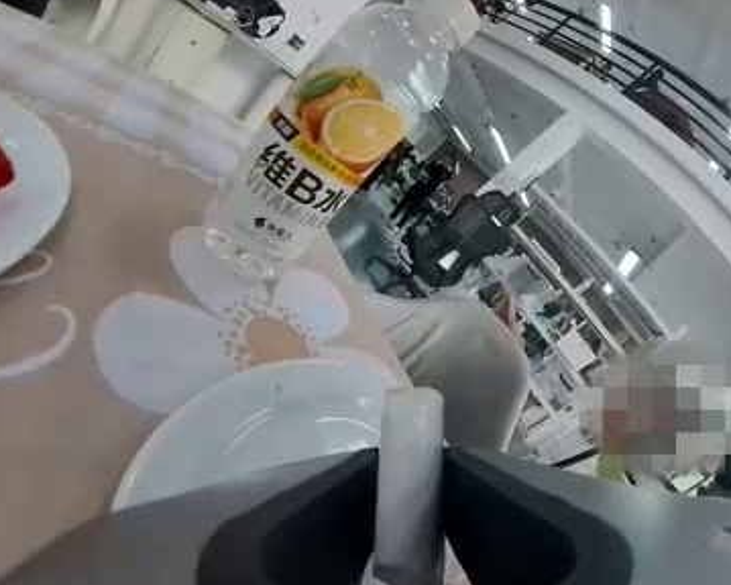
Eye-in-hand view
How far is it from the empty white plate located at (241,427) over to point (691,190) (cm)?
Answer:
320.3cm
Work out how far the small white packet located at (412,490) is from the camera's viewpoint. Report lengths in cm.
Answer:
8.7cm
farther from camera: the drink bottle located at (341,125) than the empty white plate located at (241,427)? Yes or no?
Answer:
yes
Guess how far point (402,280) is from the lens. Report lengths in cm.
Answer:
252.5cm
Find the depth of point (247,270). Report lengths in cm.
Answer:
18.5cm
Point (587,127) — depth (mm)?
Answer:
2245mm
